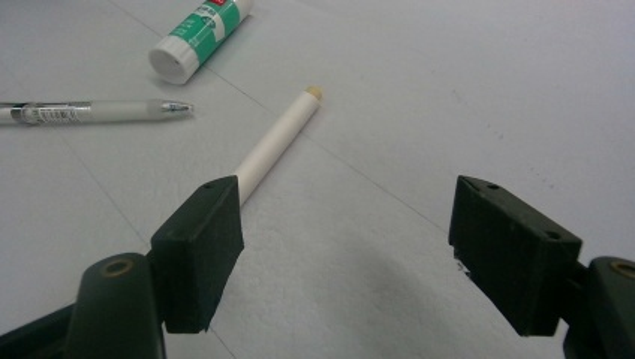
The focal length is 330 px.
Query: Work out how far point 542,192 is from the camera's viewpoint.
Result: ~154 mm.
Query: how far away is the white stick seen at 277,138 from the camera in this shot
Result: ~161 mm.
Query: how far past point 63,249 is point 47,74, depth-wise
Result: ~75 mm.
Query: Could you tell me how far apart the white stick seen at 277,138 and point 63,249 really are?
Result: ~105 mm.
Query: the depth at point 199,180?
Result: ~160 mm.
Query: What is the distance between the camera and point 120,63?
Result: ~219 mm.
Query: From this vantage point, how far off is point 107,109?
Result: ~181 mm.
Query: What is the depth value of point 246,244?
Result: ~139 mm.
